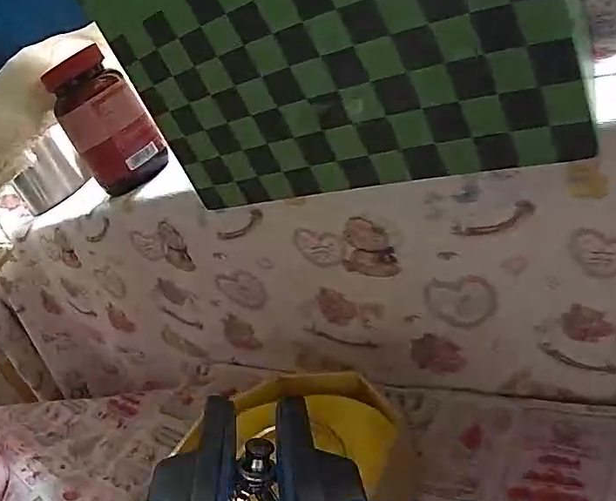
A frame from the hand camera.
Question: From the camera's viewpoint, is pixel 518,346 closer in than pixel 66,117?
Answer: Yes.

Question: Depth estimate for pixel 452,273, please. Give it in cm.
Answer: ~23.7 cm.

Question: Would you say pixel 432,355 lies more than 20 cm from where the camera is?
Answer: Yes.

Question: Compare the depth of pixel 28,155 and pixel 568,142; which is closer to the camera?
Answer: Pixel 568,142.

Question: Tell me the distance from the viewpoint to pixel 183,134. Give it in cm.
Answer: ~22.5 cm.

